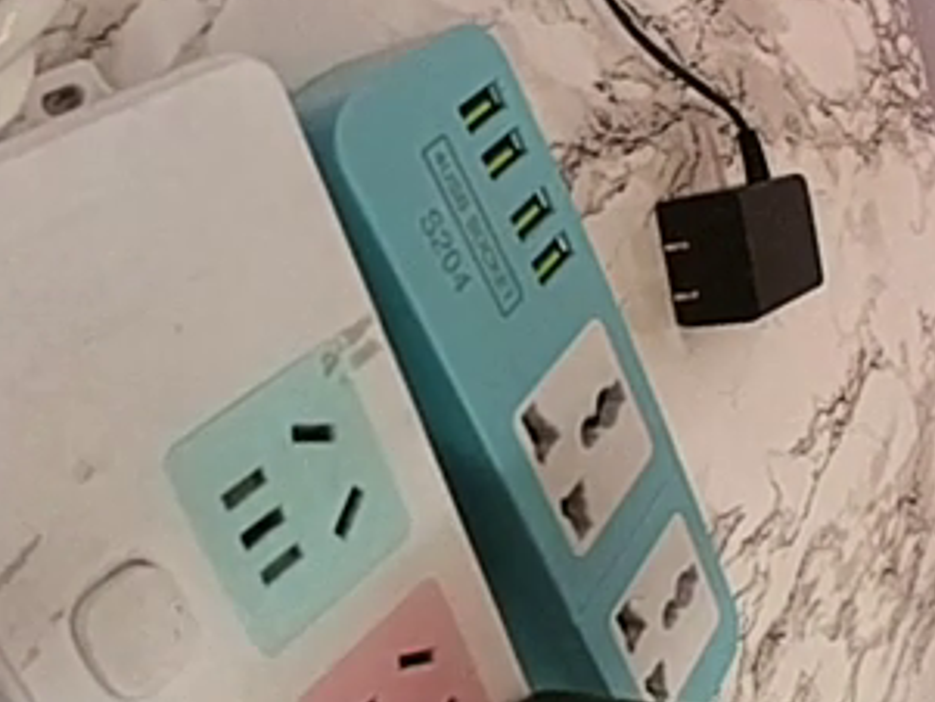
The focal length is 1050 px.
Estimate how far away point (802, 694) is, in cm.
33.2
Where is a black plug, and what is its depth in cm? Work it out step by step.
Position in the image: (740, 246)
Edges: (729, 189), (754, 317)
Apparent size = √((754 - 729)² + (317 - 189)²) = 130 px
True size ≈ 3.4 cm
Depth = focal length × true size / apparent size = 1050 × 3.4 / 130 = 27.5 cm
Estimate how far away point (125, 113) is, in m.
0.130
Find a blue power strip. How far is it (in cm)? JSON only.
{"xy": [486, 278], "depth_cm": 17.7}
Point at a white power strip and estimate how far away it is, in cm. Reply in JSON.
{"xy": [91, 377], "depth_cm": 12.6}
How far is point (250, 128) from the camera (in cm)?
14.4
